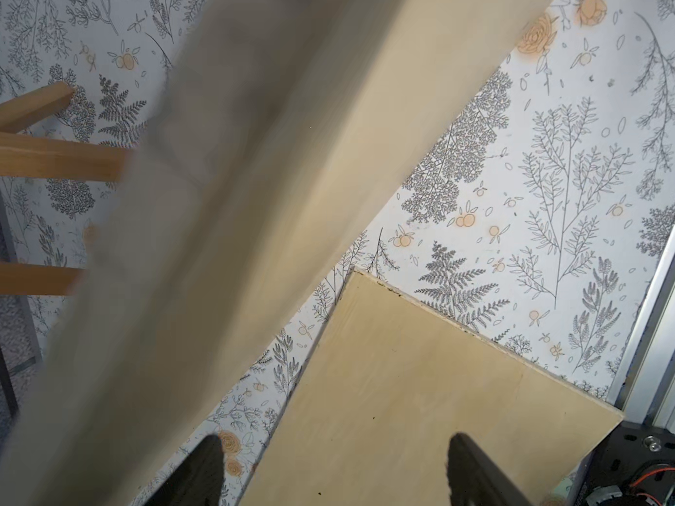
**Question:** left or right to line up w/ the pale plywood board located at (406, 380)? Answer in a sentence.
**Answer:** Measured against the claw, the pale plywood board located at (406, 380) lies right.

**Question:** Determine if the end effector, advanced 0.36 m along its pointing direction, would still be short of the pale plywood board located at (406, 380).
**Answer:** No

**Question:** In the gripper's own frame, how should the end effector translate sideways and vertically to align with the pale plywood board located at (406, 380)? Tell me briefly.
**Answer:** Move 0.082 m right and 0.183 m down.

